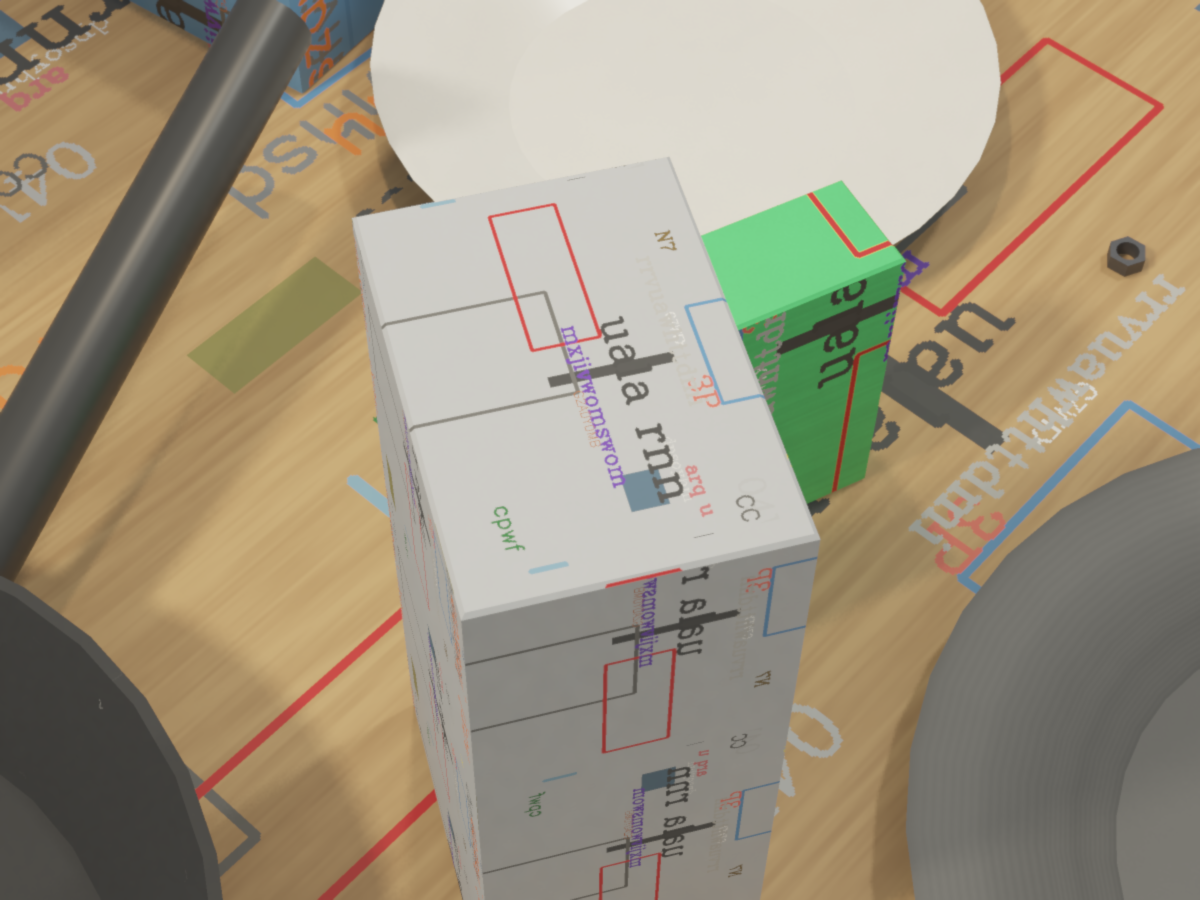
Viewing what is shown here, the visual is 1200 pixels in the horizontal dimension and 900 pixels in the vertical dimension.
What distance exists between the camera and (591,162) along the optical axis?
0.622 m

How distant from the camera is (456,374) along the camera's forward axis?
1.178ft

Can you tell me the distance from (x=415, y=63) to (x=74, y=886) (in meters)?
0.258

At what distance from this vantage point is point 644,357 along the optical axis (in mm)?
362

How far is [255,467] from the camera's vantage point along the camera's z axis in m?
0.564

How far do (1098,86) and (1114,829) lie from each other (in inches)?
9.72

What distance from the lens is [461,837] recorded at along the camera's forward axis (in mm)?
447

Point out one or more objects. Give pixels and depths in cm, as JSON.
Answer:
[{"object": "box", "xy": [586, 538], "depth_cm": 34.0}]

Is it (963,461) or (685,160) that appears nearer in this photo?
(963,461)

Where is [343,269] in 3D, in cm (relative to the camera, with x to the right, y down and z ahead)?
(-7.2, -5.0, 60.3)

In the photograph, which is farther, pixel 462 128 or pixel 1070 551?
pixel 462 128

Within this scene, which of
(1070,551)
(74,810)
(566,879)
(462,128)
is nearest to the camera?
(566,879)

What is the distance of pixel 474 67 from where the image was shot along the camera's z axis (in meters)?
0.637

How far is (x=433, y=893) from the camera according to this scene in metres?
0.495

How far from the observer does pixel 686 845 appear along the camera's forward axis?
0.422 metres

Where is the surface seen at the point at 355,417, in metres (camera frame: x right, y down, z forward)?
(-0.065, -0.009, 0.573)

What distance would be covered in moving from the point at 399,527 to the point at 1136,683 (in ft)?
0.642

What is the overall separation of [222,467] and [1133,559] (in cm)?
23.3
